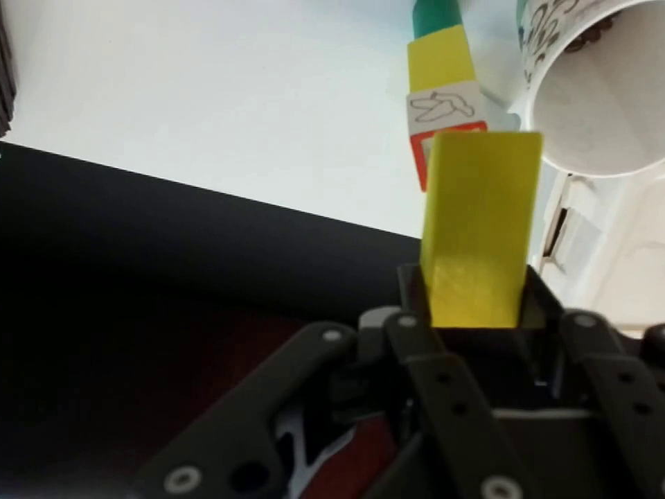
Q1. left or right: which way does the yellow block at 483,163 go to reach the paper cup?
A1. right

Q2. Does the yellow block at 483,163 measure wider than 1cm? Reply YES or NO.
A2. YES

Q3. Destination is the yellow block at 483,163. Moving the paper cup there: closer to the camera or farther from the camera?
A3. closer

